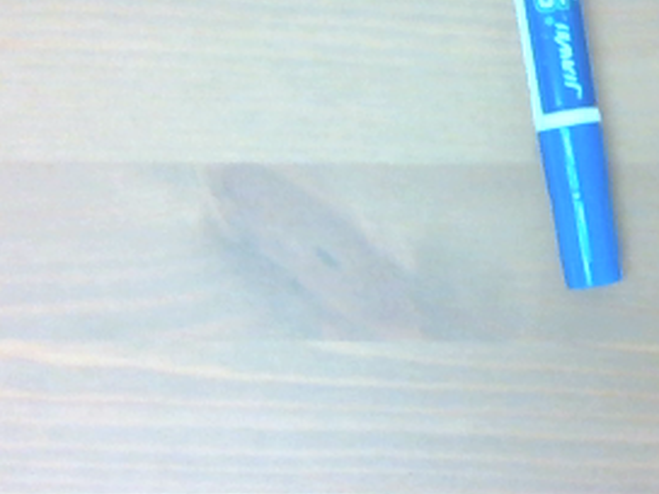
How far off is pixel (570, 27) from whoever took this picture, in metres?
0.359 metres
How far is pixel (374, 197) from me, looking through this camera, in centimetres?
38.2 centimetres
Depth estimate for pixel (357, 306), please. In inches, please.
15.1 inches
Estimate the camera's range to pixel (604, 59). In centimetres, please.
37.2 centimetres
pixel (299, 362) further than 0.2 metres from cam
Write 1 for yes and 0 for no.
1
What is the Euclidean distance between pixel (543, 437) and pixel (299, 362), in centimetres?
6.6 centimetres
